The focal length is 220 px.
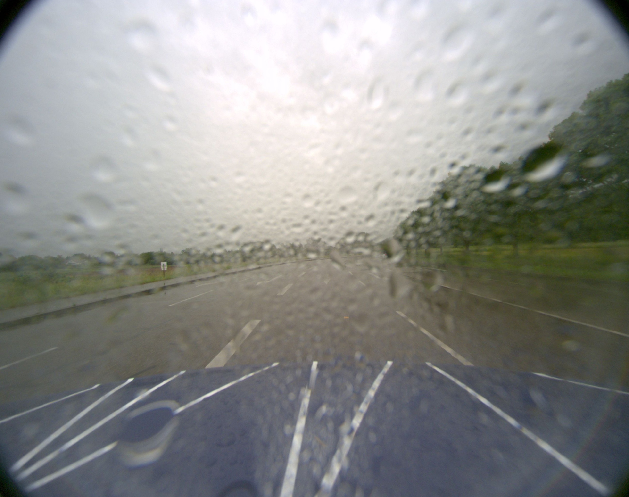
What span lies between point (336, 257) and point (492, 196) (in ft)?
124

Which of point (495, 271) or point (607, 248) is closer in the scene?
point (495, 271)

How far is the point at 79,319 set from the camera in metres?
6.75

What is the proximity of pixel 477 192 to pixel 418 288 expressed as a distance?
19549 millimetres

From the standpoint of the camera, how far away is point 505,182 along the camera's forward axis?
21807 mm

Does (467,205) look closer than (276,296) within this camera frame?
No

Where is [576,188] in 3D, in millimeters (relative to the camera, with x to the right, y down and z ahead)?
(18897, -4541, 15999)

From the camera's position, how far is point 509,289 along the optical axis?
351 inches

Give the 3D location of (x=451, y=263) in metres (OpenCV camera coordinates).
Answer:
(12.89, 1.23, 21.00)

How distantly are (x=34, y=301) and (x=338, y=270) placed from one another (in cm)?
1691

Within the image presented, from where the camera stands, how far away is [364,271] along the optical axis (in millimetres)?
17170

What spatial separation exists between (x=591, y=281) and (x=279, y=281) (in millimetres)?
14507

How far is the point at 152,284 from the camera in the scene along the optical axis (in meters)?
13.1

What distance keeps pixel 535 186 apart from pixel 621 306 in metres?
10.1

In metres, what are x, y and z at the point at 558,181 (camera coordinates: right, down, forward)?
(15.92, -4.53, 14.47)

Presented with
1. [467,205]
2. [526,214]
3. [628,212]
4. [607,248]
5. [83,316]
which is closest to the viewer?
[83,316]

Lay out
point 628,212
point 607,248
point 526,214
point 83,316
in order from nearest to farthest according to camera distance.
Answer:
point 83,316 < point 628,212 < point 526,214 < point 607,248

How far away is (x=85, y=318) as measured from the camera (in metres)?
6.79

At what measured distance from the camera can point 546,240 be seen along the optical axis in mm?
74253

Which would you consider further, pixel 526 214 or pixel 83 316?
pixel 526 214

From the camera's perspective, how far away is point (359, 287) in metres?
9.98

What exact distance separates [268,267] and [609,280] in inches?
1041

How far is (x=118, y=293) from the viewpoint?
35.7ft
